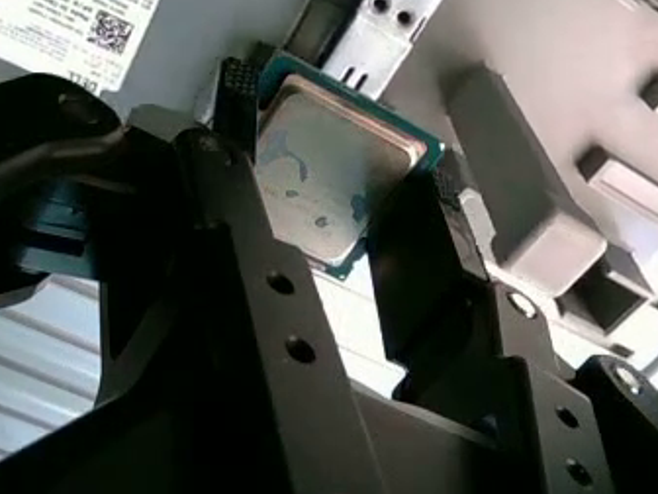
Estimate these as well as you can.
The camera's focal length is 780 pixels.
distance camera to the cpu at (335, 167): 0.147 m
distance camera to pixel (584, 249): 0.269 m
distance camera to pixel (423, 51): 0.372 m
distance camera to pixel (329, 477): 0.068 m
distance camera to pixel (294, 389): 0.075 m
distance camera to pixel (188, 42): 0.207 m
